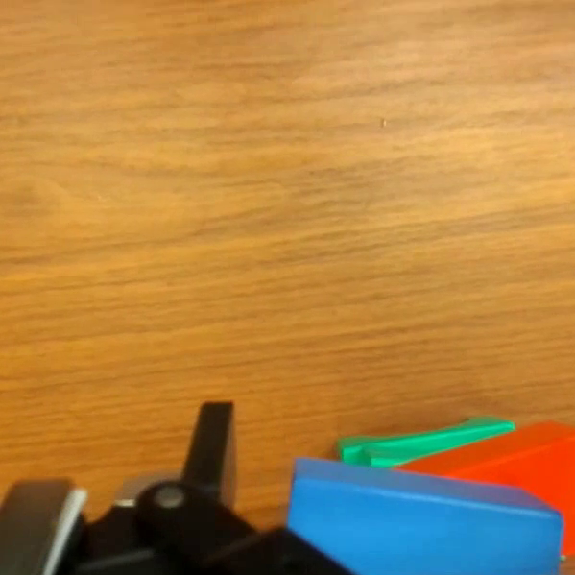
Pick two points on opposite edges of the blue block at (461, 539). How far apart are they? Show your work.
True span ≈ 5.4 cm
Opposite edges: (287, 515), (559, 554)
Span in the image = √((559 - 287)² + (554 - 515)²) = 275 px
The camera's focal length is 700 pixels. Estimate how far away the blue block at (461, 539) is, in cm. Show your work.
Depth = focal length × true span / span in the image = 700 × 5.4 / 275 = 13.7 cm
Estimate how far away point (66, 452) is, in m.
0.268
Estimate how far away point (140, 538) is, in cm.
11.0
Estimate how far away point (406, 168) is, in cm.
27.1
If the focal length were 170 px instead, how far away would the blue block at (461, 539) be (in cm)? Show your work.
Depth = focal length × true span / span in the image = 170 × 5.4 / 275 = 3.3 cm
